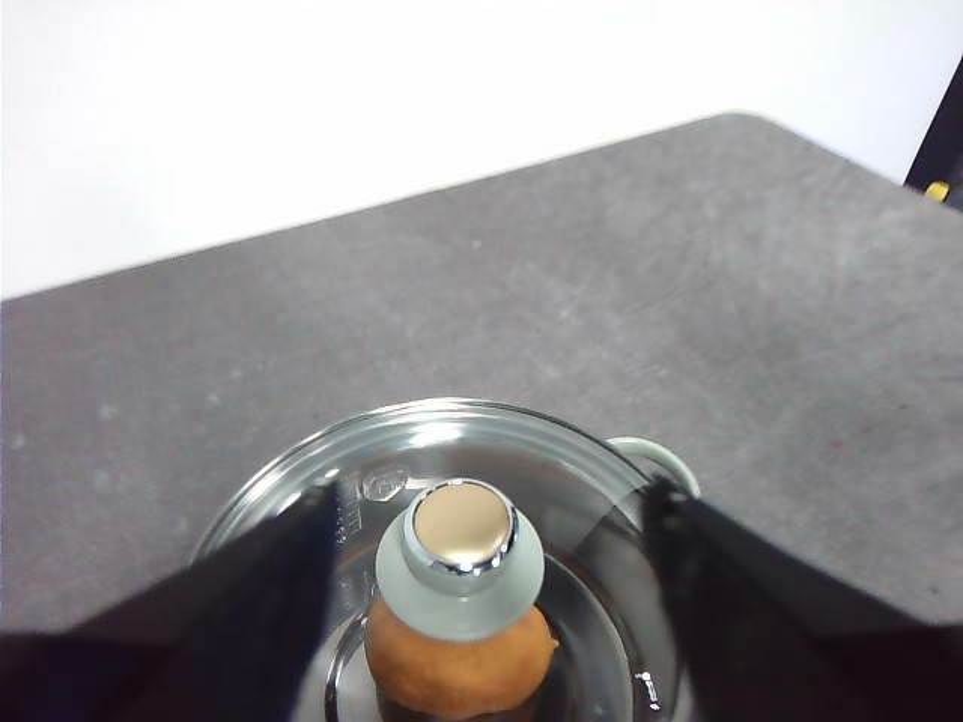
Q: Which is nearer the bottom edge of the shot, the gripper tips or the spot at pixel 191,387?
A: the gripper tips
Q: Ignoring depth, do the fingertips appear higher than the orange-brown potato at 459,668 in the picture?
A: yes
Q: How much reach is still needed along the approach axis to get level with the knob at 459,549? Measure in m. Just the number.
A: 0.109
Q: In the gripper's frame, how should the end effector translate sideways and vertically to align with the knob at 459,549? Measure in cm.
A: left: 1.3, down: 9.0
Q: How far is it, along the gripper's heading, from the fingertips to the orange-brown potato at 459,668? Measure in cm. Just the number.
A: 11.9
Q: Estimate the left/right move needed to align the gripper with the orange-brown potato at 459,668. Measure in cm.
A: left: 1.4
